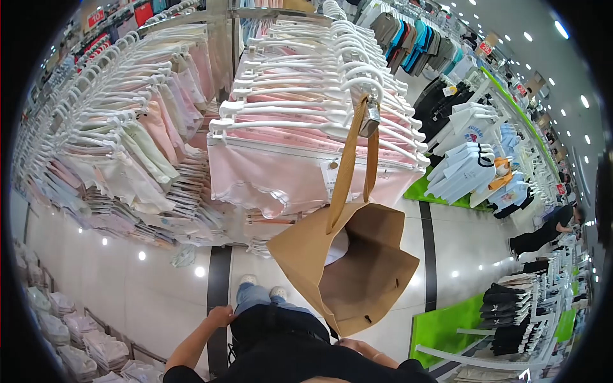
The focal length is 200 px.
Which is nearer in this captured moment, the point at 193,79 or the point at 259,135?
the point at 259,135

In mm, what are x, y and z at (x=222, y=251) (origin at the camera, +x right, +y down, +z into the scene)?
(-582, 356, 1188)

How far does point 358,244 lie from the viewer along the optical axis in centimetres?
42.0

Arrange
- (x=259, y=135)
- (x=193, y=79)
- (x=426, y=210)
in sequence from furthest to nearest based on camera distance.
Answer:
(x=426, y=210) > (x=193, y=79) > (x=259, y=135)

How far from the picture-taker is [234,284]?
110.1cm

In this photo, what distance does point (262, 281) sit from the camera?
3.534ft

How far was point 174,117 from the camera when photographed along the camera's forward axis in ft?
0.953

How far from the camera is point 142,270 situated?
2008mm

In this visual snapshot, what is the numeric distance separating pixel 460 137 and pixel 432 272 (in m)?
1.096

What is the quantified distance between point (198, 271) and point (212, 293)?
1.808 meters

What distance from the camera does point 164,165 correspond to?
0.259m

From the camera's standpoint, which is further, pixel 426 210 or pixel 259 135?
pixel 426 210

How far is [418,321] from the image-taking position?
3.725 feet

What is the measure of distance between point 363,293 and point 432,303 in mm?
1505

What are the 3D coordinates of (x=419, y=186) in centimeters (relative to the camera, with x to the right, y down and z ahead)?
(96.2, -9.9, 152.5)

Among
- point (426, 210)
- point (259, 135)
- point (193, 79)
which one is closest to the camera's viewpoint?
point (259, 135)

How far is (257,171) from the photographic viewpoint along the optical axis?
0.834 feet

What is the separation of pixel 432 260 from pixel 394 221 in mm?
1565

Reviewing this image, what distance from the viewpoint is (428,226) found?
152.4 centimetres

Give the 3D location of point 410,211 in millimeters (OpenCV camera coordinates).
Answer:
(885, 116, 1573)

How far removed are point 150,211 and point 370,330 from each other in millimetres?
1724

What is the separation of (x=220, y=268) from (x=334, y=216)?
46.51 inches
